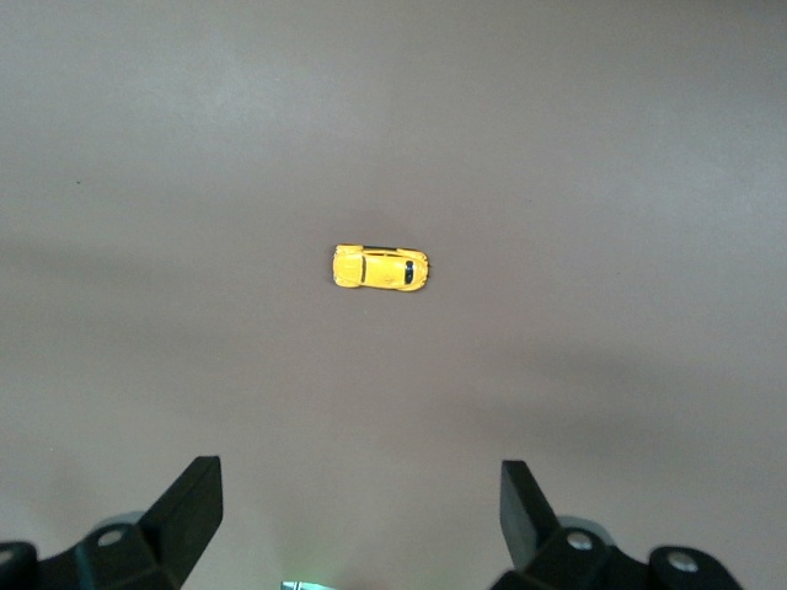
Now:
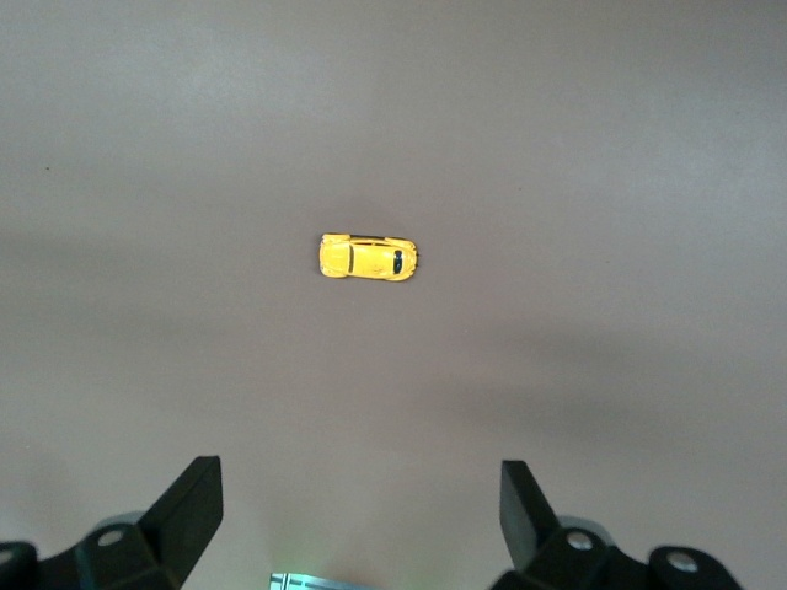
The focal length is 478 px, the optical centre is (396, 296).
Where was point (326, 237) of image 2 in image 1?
[340, 248]
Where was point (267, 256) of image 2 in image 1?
[282, 266]
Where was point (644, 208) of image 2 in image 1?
[655, 220]
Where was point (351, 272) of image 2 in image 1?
[363, 282]
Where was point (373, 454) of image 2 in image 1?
[383, 462]
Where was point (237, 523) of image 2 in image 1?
[249, 529]
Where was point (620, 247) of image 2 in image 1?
[630, 259]
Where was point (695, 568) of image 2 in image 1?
on the gripper
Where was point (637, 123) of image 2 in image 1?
[646, 136]
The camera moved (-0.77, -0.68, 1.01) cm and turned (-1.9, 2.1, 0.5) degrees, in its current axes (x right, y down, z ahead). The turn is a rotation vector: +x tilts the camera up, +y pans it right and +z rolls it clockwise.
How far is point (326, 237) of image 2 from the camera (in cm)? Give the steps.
Match in image 1: (340, 248)
Lens distortion: small
With the camera's turn undone = (340, 248) rotated by (1.9, -2.1, -0.5) degrees = (321, 232)
Disparity in x = 321 − 326 = -5 px, too small to triangulate
Depth by eye ≈ 51.2 cm
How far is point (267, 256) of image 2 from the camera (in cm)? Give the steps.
Match in image 1: (282, 266)
Lens distortion: small
With the camera's turn undone = (282, 266) rotated by (1.9, -2.1, -0.5) degrees = (263, 251)
Disparity in y = 251 − 256 = -5 px, too small to triangulate
Depth by eye ≈ 53.8 cm
